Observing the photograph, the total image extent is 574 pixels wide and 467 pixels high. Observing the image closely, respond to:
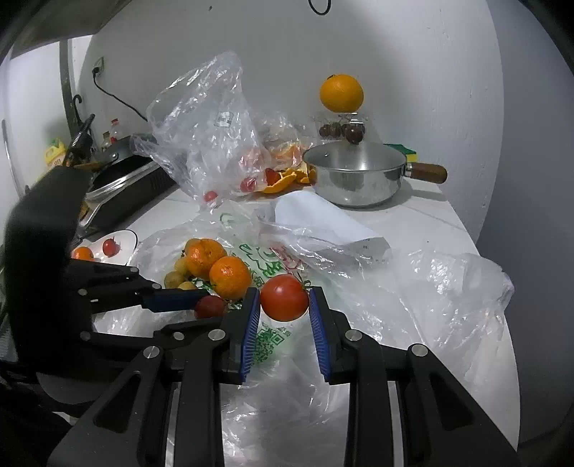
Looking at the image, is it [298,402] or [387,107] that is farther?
[387,107]

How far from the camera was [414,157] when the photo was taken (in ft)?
1.442

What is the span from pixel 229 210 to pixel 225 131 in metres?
0.183

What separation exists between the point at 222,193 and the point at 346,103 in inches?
12.15

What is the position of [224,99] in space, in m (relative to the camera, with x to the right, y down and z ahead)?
(-0.107, -0.243, 0.333)

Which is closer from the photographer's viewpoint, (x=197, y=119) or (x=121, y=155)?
(x=197, y=119)

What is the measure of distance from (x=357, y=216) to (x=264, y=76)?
481mm

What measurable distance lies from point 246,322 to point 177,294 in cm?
9.8

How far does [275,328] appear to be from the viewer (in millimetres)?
165

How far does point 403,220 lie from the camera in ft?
0.891

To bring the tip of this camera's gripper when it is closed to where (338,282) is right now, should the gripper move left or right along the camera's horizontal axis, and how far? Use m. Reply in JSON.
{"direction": "right", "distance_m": 0.049}

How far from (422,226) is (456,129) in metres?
0.423

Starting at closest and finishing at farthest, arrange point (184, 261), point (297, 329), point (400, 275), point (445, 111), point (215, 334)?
point (215, 334) < point (297, 329) < point (400, 275) < point (184, 261) < point (445, 111)

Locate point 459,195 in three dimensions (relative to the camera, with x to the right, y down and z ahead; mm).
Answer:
(535, -119, 508)

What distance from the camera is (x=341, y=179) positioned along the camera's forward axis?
11.50 inches

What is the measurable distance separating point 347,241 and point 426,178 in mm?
212

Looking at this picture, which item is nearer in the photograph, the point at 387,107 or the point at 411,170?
the point at 411,170

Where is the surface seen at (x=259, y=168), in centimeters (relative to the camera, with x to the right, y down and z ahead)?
(-4.2, -11.4, 36.8)

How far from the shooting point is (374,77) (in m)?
0.419

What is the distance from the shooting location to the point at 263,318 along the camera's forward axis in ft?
0.593

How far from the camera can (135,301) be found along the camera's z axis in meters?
0.136

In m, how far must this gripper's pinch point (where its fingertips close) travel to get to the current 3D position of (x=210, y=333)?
0.060

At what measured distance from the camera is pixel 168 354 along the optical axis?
6.6cm

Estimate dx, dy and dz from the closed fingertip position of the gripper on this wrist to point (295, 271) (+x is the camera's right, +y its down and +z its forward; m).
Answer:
(0.010, -0.003, 0.074)

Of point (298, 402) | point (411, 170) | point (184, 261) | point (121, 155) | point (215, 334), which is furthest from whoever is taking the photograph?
point (121, 155)

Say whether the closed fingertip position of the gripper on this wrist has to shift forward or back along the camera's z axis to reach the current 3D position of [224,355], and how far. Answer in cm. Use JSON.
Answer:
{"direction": "back", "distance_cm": 6.0}

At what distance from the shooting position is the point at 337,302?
0.181 m
